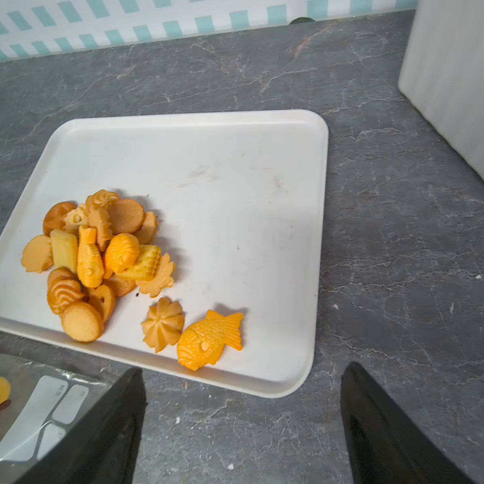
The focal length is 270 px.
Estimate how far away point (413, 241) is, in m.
0.24
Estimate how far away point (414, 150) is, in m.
0.28
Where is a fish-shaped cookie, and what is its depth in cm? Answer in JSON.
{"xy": [214, 331], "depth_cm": 23.3}
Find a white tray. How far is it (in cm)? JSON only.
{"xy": [228, 174], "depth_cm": 31.2}
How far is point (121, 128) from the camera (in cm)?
38.5
